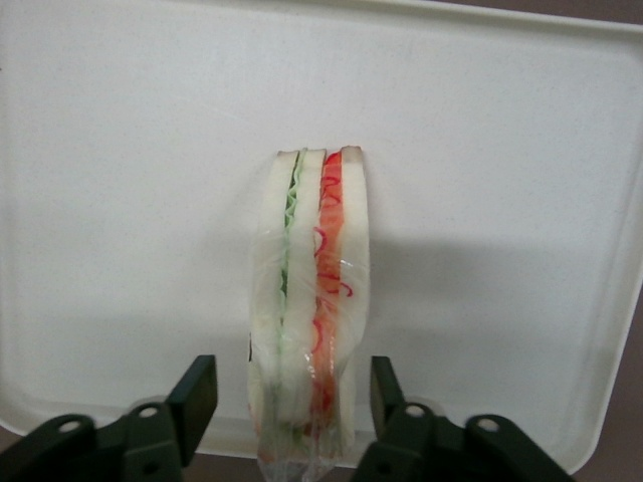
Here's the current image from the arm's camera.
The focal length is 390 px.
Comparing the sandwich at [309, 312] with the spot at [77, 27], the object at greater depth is the spot at [77, 27].
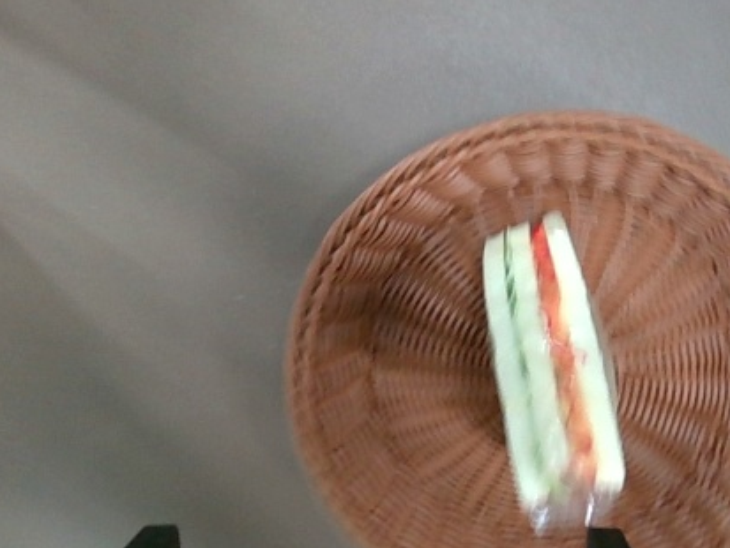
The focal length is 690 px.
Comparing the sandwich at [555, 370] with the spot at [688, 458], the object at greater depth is the spot at [688, 458].
